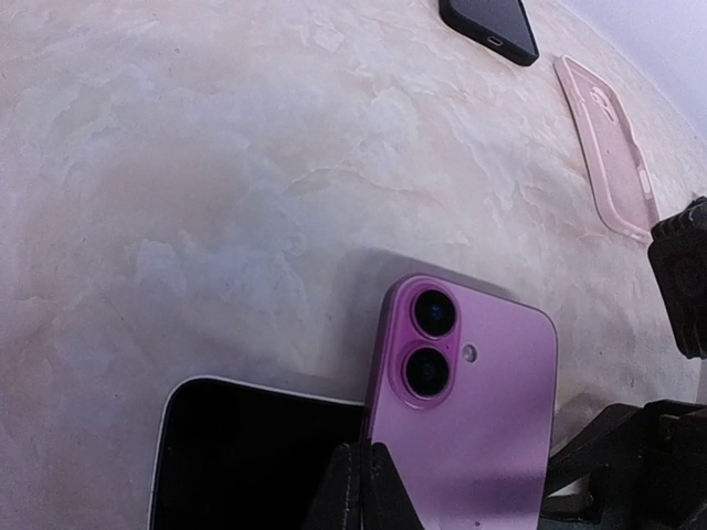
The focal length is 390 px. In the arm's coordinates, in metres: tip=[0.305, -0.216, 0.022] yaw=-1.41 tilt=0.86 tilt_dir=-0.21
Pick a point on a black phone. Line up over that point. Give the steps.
Black phone: at (244, 452)
Going straight down, the gripper lands at: (335, 449)
Offset right in the picture ≈ -0.029 m
Offset up in the picture ≈ 0.002 m
Picture right, in the arm's axes = (cos(yaw), sin(yaw)) = (cos(-1.41), sin(-1.41)) = (0.160, -0.987)
Picture up, in the arm's axes = (-sin(yaw), cos(yaw)) = (0.987, 0.160)
Move = offset right × picture right + offset up × picture up = -0.029 × (0.160, -0.987) + 0.002 × (0.987, 0.160) = (-0.003, 0.029) m
New position = tip + move = (0.305, -0.216) + (-0.003, 0.029) = (0.302, -0.187) m
Distance to move = √((-0.003)² + 0.029²) = 0.029 m
Lined up already (within 0.02 m)? 0.029 ≥ 0.02, so no
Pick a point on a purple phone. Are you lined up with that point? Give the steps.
Purple phone: at (460, 403)
Going straight down, the gripper lands at: (335, 449)
Offset right in the picture ≈ 0.033 m
Offset up in the picture ≈ 0.014 m
Picture right, in the arm's axes = (cos(yaw), sin(yaw)) = (cos(-1.41), sin(-1.41)) = (0.160, -0.987)
Picture up, in the arm's axes = (-sin(yaw), cos(yaw)) = (0.987, 0.160)
Move = offset right × picture right + offset up × picture up = 0.033 × (0.160, -0.987) + 0.014 × (0.987, 0.160) = (0.019, -0.030) m
New position = tip + move = (0.305, -0.216) + (0.019, -0.030) = (0.324, -0.246) m
Distance to move = √(0.019² + (-0.030)²) = 0.036 m
Lined up (within 0.02 m)? 0.036 ≥ 0.02, so no
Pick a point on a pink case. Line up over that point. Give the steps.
Pink case: at (624, 199)
Going straight down, the gripper lands at: (335, 449)
Offset right in the picture ≈ 0.206 m
Offset up in the picture ≈ 0.130 m
Picture right, in the arm's axes = (cos(yaw), sin(yaw)) = (cos(-1.41), sin(-1.41)) = (0.160, -0.987)
Picture up, in the arm's axes = (-sin(yaw), cos(yaw)) = (0.987, 0.160)
Move = offset right × picture right + offset up × picture up = 0.206 × (0.160, -0.987) + 0.130 × (0.987, 0.160) = (0.161, -0.183) m
New position = tip + move = (0.305, -0.216) + (0.161, -0.183) = (0.466, -0.399) m
Distance to move = √(0.161² + (-0.183)²) = 0.244 m
Lined up already (within 0.02 m)? 0.244 ≥ 0.02, so no
